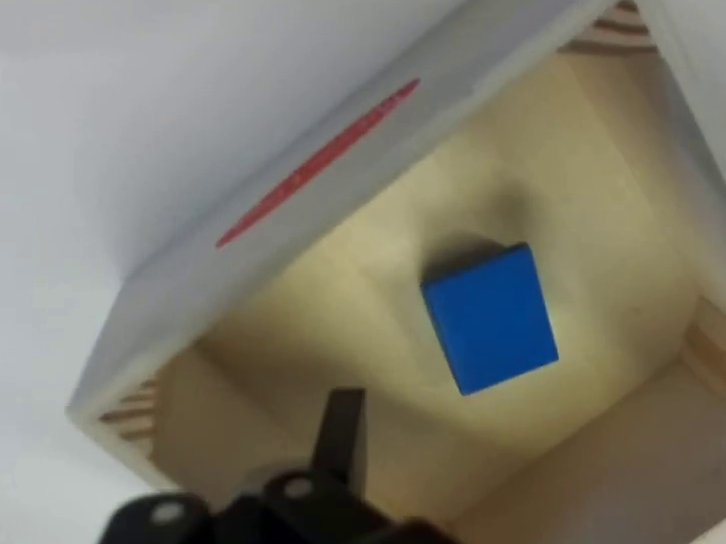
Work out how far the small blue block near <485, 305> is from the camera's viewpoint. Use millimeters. 197 mm.
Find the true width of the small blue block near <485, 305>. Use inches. 1.2 in.
